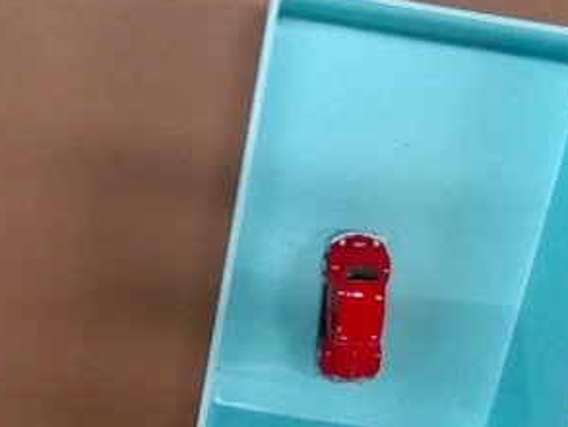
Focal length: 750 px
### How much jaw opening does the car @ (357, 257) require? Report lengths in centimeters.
4.2 centimeters

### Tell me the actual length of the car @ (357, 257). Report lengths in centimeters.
10.4 centimeters

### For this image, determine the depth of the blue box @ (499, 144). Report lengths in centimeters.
52.5 centimeters

